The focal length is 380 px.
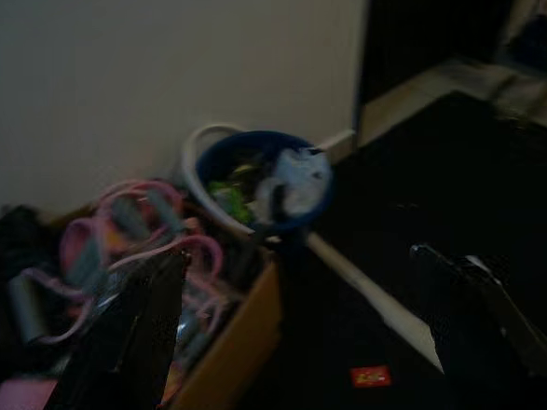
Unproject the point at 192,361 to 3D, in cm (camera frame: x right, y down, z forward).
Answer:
(-12.1, 23.4, 57.1)

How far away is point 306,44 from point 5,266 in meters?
0.770

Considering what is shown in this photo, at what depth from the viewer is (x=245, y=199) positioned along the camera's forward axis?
33.22 inches

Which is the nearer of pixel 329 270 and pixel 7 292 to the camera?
pixel 7 292

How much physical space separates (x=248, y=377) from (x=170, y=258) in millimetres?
777

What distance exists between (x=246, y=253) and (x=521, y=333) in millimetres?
626

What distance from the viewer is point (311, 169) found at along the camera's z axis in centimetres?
88.6

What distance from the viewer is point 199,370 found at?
0.549 m

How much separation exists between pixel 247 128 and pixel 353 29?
0.386 meters

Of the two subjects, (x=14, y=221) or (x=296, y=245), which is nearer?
(x=14, y=221)

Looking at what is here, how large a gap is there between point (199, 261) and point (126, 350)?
63.2 cm

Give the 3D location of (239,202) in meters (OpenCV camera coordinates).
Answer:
(-0.070, -0.005, 0.810)

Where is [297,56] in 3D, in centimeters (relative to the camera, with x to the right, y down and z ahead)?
(6.0, -36.1, 93.4)

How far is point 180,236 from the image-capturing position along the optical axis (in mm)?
669

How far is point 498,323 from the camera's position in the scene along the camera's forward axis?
0.072m

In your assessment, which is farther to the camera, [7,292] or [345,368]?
[345,368]

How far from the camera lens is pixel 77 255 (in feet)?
2.027

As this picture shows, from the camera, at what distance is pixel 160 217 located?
2.267 feet

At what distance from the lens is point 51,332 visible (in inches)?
22.74

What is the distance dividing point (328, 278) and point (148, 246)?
0.520 metres

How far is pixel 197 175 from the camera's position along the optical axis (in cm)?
76.3
